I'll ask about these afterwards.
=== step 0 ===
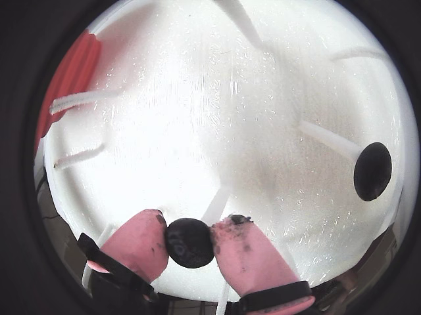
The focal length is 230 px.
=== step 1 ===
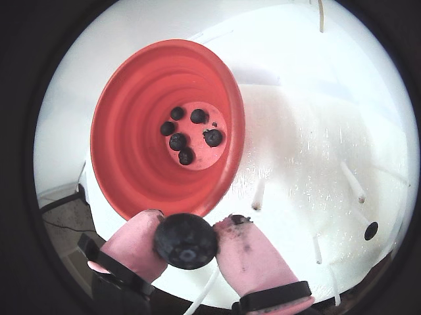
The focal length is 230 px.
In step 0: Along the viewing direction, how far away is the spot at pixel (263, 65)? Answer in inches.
6.6
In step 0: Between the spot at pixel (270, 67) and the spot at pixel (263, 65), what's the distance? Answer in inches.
0.2
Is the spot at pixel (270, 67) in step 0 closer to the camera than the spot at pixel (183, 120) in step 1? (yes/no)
yes
